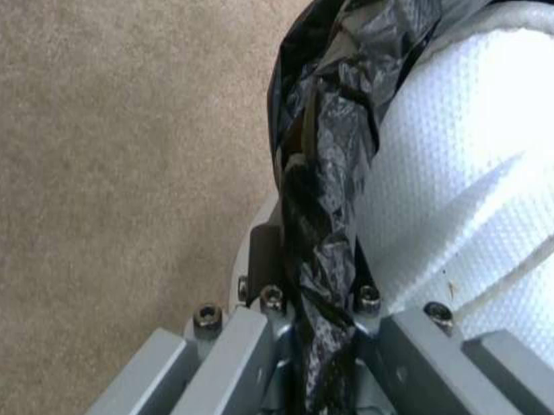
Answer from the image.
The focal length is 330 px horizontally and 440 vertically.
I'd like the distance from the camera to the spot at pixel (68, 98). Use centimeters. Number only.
31.6
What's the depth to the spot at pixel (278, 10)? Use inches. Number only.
18.6
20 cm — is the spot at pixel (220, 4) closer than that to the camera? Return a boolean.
false
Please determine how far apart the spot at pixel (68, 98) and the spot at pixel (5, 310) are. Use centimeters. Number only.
15.6
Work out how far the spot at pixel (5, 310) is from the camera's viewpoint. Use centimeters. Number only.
25.4
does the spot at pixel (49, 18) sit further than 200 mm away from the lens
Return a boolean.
true
